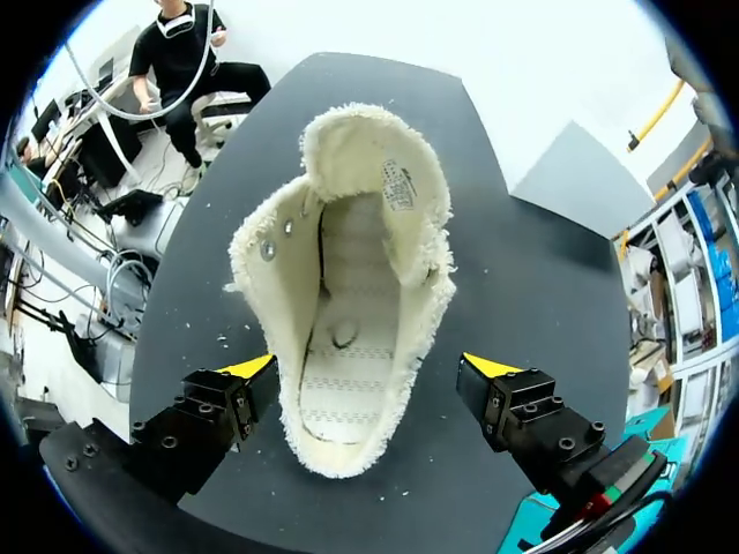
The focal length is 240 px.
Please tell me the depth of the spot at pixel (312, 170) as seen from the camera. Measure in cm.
Somewhere near 11.3 centimetres.
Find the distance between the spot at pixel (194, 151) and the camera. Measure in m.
Estimated at 0.935 metres.
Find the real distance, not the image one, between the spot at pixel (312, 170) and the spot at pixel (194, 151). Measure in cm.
Estimated: 137.8 centimetres.
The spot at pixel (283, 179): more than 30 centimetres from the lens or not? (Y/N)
N
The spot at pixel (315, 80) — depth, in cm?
Its depth is about 32.4 centimetres.
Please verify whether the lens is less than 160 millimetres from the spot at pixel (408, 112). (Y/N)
N
